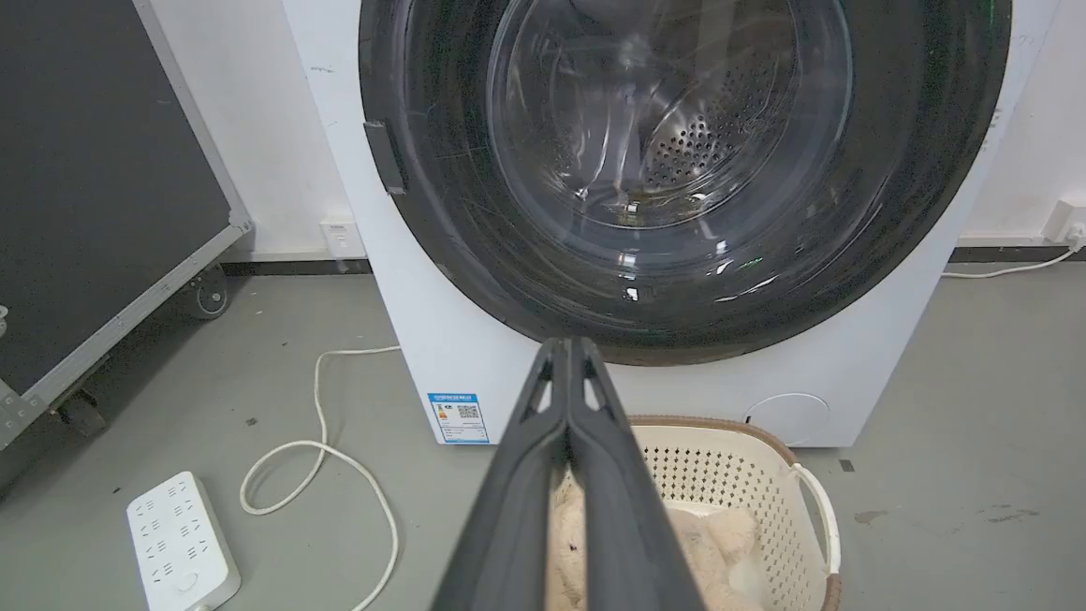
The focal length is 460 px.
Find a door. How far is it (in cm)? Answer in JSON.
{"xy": [453, 225], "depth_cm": 42.8}
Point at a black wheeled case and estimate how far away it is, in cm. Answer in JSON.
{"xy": [87, 188], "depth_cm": 72.4}
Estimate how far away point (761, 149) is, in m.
0.436
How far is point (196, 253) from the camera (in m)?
0.950
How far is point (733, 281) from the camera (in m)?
0.451
